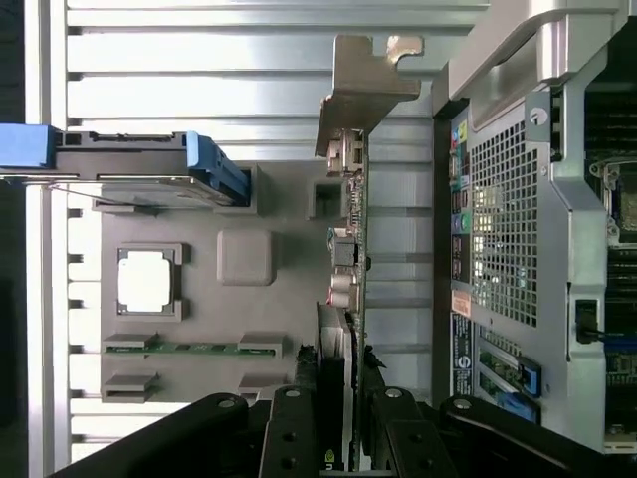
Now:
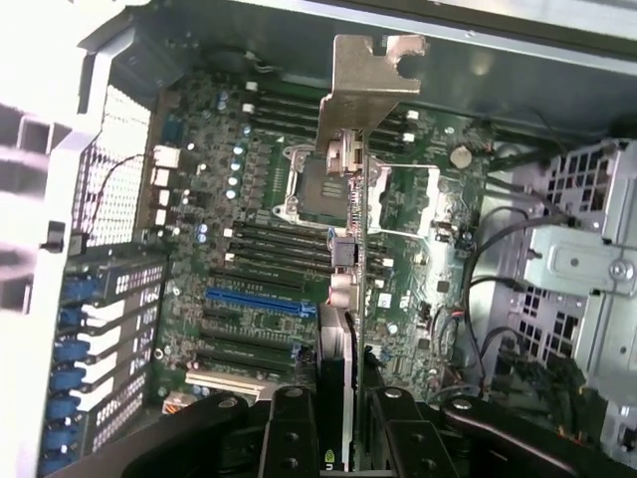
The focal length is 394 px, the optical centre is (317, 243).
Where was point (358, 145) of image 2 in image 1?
moved
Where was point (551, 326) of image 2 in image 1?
out of view
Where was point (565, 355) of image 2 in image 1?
out of view
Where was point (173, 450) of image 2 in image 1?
on the gripper
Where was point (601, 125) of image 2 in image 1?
out of view
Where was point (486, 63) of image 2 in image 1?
out of view
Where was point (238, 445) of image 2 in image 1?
on the gripper
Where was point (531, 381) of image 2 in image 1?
out of view
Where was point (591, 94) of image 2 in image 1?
out of view
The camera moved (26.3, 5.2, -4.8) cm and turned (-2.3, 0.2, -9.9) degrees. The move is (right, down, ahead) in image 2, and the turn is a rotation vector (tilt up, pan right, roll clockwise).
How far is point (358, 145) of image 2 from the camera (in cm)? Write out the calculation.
Same point in image 1: it moved, so can't triangulate
Depth by eye ≈ 13.7 cm
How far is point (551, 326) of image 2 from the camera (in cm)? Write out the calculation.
Same point in image 1: out of view, so can't triangulate
Depth by eye ≈ 33.3 cm
